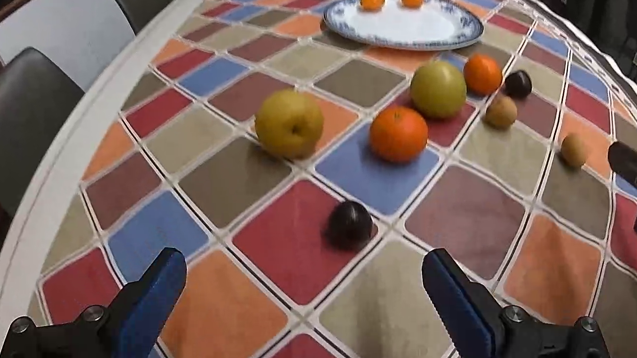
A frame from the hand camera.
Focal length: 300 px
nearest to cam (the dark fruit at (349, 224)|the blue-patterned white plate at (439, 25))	The dark fruit
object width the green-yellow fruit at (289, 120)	0.05 m
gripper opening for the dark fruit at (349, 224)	0.03 m
